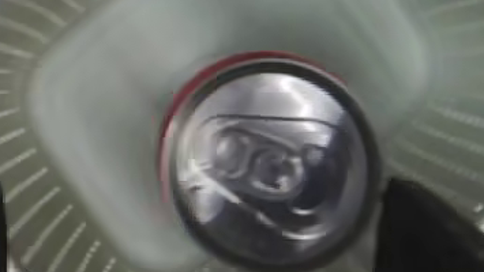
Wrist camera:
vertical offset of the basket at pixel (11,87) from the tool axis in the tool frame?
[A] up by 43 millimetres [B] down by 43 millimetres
B
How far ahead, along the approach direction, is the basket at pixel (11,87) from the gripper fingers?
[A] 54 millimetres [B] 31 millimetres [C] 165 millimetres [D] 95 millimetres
C
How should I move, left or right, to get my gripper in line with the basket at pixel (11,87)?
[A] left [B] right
A
